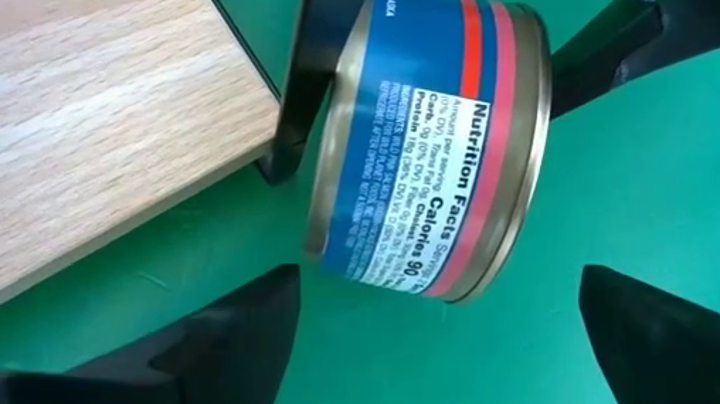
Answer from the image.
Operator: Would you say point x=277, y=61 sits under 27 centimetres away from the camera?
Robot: yes
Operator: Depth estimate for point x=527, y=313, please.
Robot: 17.1 centimetres
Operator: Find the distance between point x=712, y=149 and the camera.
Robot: 20.8 centimetres
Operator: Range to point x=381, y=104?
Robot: 9.5 centimetres
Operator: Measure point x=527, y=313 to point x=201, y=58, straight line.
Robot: 14.1 centimetres
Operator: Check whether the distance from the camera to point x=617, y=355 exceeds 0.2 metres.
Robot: no
